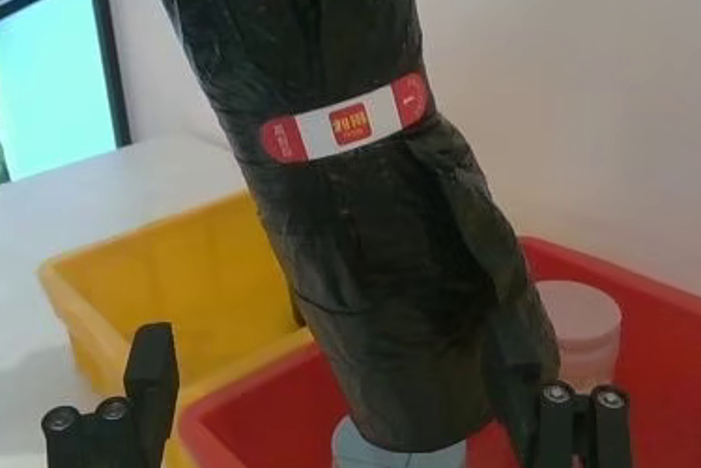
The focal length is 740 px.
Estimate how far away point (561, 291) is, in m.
0.356
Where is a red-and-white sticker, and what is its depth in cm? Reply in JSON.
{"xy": [372, 117], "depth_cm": 15.6}
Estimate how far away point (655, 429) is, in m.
0.372
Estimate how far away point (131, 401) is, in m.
0.153
